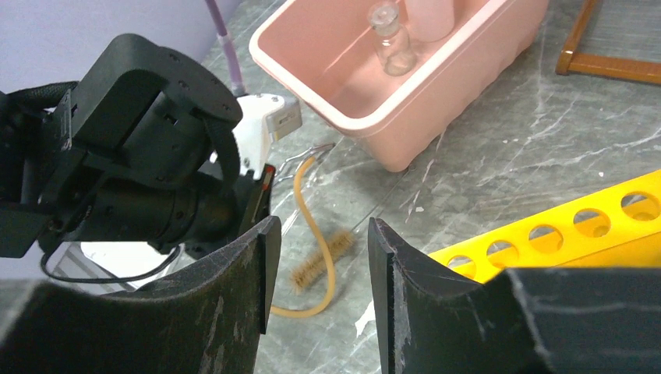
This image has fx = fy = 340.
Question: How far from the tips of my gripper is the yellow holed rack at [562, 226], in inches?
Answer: roughly 7.6 in

